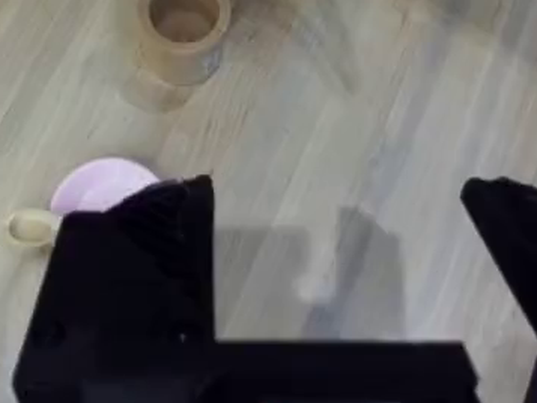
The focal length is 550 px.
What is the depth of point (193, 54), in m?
0.339
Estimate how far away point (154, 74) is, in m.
0.388
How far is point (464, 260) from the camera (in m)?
0.374
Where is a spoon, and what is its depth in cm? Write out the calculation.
Location: (32, 227)
Edge pixels: (33, 209), (33, 247)
Size in pixels = 247 - 209 = 38 px
Real size ≈ 2.4 cm
Distance from the camera = focal length × real size / size in pixels = 550 × 2.4 / 38 = 34.7 cm
